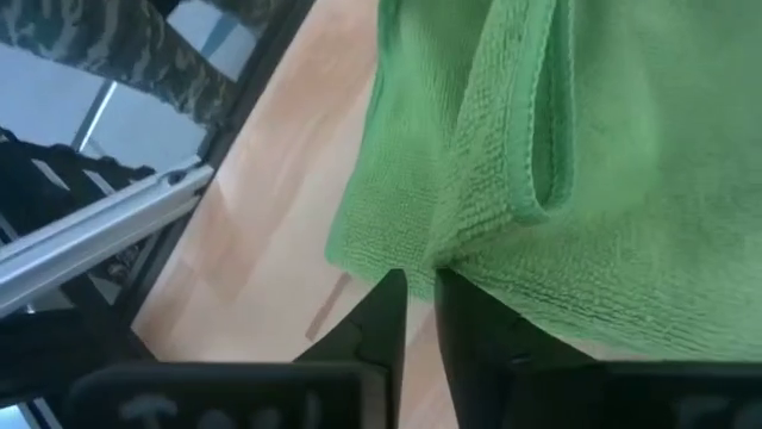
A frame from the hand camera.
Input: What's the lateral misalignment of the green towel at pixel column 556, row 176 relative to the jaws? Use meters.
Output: right by 0.041
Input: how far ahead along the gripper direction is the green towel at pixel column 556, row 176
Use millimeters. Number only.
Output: 15
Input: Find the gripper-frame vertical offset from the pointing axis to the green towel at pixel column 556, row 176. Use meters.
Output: up by 0.027
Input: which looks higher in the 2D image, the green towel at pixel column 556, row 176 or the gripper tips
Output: the green towel at pixel column 556, row 176
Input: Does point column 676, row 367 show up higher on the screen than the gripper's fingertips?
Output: no
